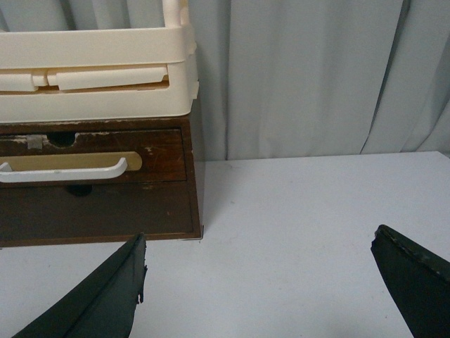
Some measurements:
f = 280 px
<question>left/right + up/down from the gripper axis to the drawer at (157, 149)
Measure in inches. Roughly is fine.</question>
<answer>4 in to the left and 4 in down</answer>
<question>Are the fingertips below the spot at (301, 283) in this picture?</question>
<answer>No</answer>
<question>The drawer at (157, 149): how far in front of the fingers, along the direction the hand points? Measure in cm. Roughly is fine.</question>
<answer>About 27 cm</answer>
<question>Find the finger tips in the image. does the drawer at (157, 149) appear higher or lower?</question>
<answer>Higher</answer>
